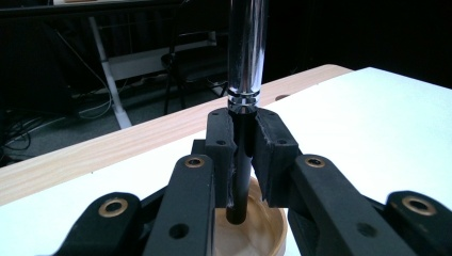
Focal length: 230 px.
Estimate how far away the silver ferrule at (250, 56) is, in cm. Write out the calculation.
Physical size ≈ 1.3 cm
Opposite edges: (229, 55), (263, 57)
Size in pixels = √((263 - 229)² + (57 - 55)²) = 34 px
Depth = focal length · physical size / size in pixels = 230 · 1.3 / 34 = 8.8 cm
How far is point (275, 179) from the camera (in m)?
0.08
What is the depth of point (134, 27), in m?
1.59
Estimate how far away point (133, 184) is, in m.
0.25
